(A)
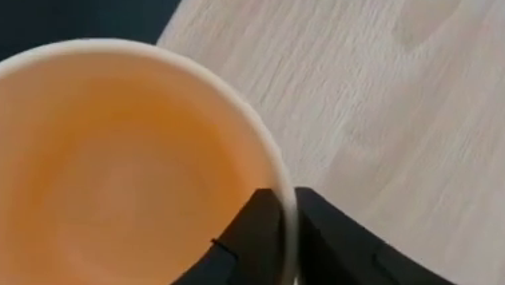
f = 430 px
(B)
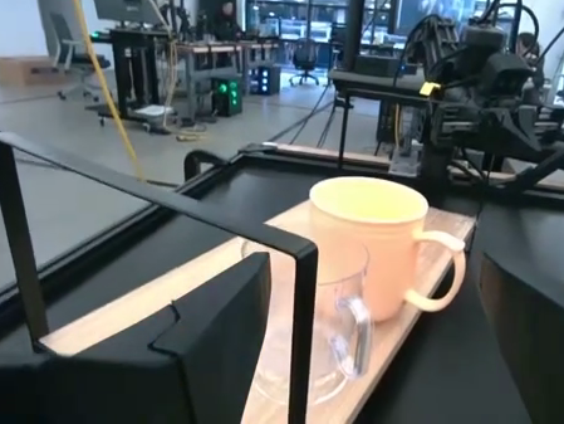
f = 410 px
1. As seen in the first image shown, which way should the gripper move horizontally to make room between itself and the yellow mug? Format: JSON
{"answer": "right"}
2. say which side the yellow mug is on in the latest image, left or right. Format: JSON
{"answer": "right"}
